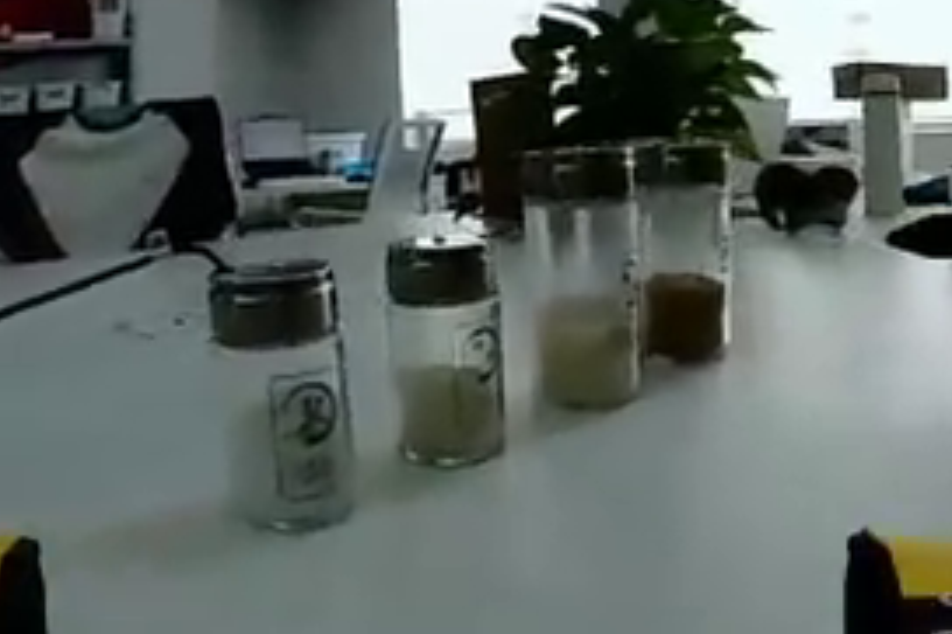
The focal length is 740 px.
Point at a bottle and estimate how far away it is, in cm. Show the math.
Pixel: (274, 317)
Edge pixels: (230, 403), (345, 390)
Apparent span = √((345 − 230)² + (403 − 390)²) = 116 px
True span ≈ 3.8 cm
Depth = focal length × true span / apparent span = 740 × 3.8 / 116 = 24.2 cm
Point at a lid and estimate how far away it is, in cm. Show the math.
Pixel: (439, 271)
Edge pixels: (386, 271), (491, 271)
Apparent span = 491 − 386 = 105 px
True span ≈ 4.0 cm
Depth = focal length × true span / apparent span = 740 × 4.0 / 105 = 28.2 cm
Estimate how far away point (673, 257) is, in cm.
38.7
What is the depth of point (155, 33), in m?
4.83
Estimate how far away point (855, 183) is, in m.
0.82
